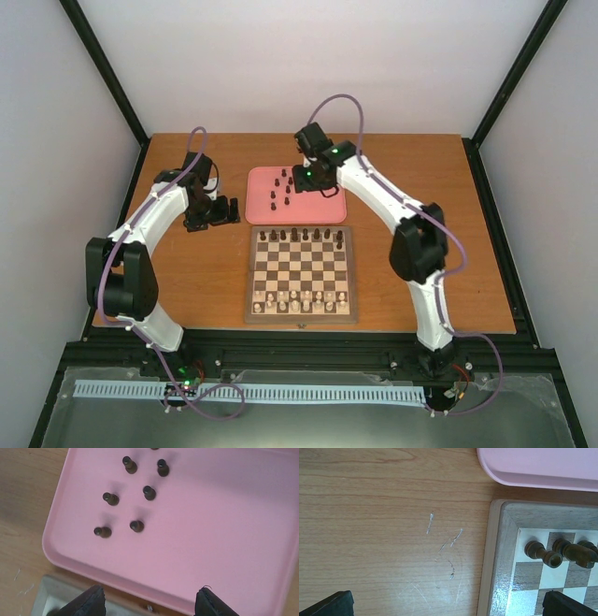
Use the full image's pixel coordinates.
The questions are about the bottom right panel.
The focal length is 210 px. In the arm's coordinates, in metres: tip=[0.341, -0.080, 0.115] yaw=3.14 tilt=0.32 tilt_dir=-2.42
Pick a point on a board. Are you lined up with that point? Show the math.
Board: pixel (497, 571)
Going straight down, the gripper lands at: (421, 543)
Gap right in the image ≈ 0.066 m
Gap up in the image ≈ -0.025 m
Image right, in the arm's axes = (cos(yaw), sin(yaw)) = (cos(3.14), sin(3.14)) = (-1.000, 0.002)
Image up, in the arm's axes = (-sin(yaw), cos(yaw)) = (-0.002, -1.000)
Move = gap right × image right + gap up × image up = 0.066 × (-1.000, 0.002) + (-0.025) × (-0.002, -1.000) = (-0.066, 0.025) m
Goal = tip + move = (0.341, -0.080) + (-0.066, 0.025) = (0.275, -0.055) m
Length of the move = √((-0.066)² + 0.025²) = 0.071 m
Lined up (within 0.02 m)? 0.071 ≥ 0.02, so no
